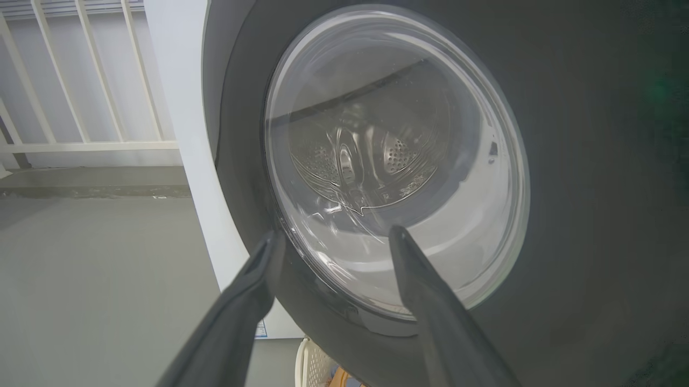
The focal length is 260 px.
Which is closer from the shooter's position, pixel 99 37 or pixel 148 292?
pixel 148 292

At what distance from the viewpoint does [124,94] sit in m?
1.052

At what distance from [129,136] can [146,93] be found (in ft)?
0.745

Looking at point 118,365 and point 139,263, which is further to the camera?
point 139,263

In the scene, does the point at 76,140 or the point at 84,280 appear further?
the point at 76,140

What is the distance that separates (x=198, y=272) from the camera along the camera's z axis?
762mm

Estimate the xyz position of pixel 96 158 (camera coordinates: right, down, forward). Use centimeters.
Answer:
(-116.7, -14.3, 123.1)

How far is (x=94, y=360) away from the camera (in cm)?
52.8

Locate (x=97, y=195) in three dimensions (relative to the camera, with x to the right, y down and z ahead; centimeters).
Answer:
(-104.8, 3.1, 111.3)

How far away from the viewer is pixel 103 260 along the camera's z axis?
79.6 centimetres

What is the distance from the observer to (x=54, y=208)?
1.041 m

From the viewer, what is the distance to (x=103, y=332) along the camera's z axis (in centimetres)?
58.7

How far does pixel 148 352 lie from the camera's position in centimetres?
55.1

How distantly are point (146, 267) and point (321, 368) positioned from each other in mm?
625

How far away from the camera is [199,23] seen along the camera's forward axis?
300mm

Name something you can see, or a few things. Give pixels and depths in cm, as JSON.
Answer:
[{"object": "white railing", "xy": [93, 147], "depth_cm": 112.4}]

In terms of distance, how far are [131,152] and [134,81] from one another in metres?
0.374

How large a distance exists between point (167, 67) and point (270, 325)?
48.9cm
